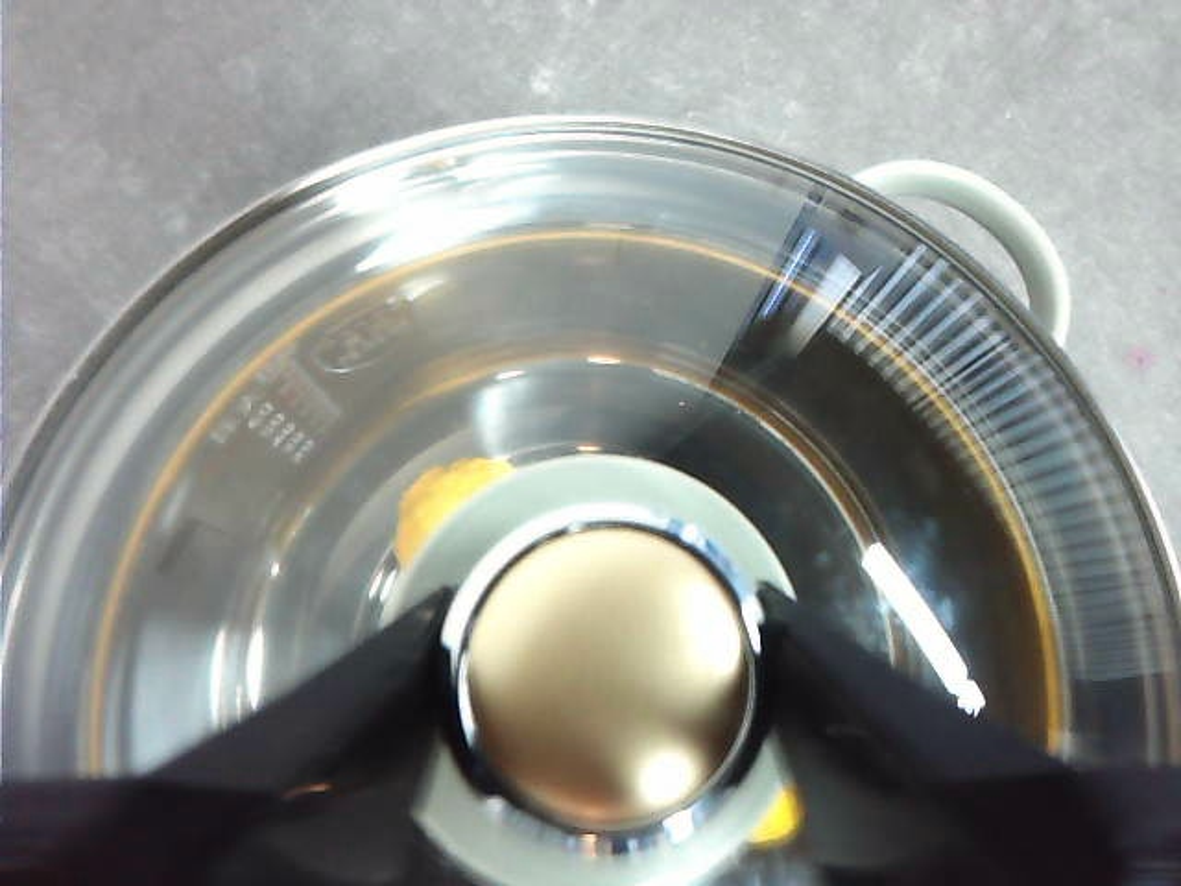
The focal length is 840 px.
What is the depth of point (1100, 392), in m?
0.342
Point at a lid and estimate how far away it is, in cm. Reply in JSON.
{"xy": [473, 305], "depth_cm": 18.7}
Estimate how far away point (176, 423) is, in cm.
16.8
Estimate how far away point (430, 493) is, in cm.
18.7
